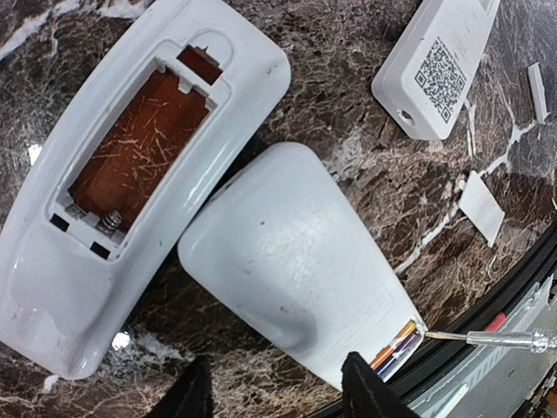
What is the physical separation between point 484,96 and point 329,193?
13.7 centimetres

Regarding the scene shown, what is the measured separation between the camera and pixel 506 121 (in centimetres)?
15.4

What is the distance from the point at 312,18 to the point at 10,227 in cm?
12.3

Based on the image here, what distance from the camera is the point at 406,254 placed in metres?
0.136

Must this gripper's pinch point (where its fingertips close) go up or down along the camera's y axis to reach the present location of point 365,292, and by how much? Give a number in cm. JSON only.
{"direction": "up", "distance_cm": 2.3}

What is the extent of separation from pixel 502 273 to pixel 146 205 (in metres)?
0.252

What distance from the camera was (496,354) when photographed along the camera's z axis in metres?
0.215

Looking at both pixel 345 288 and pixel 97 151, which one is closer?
pixel 97 151

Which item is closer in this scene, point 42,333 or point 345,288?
point 42,333

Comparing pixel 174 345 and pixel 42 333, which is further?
pixel 174 345

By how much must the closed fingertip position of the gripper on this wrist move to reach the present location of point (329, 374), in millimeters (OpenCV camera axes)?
(22, 16, 20)

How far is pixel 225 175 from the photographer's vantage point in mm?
99

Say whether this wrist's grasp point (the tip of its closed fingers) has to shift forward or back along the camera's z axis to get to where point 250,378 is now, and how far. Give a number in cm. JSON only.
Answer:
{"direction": "forward", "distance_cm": 2.7}

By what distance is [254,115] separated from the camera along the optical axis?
0.268 feet

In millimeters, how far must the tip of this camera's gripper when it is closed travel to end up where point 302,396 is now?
60

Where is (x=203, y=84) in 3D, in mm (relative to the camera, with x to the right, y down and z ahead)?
(-17, -32, 71)

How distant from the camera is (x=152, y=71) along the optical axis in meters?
0.073

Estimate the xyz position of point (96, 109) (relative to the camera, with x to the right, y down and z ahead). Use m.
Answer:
(-0.045, -0.026, 0.064)

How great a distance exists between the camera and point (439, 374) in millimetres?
179

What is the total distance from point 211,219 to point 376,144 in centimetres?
7.6

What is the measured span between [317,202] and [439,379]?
197mm

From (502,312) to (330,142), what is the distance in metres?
0.237

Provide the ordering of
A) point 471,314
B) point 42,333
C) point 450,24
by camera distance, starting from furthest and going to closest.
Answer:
point 471,314 > point 450,24 > point 42,333

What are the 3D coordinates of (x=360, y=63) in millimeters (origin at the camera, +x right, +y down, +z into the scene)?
(37, -60, 108)

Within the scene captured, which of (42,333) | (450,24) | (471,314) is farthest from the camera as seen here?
(471,314)

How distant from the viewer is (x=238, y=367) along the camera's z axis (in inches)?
4.57

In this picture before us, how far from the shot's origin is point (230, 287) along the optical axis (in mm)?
87
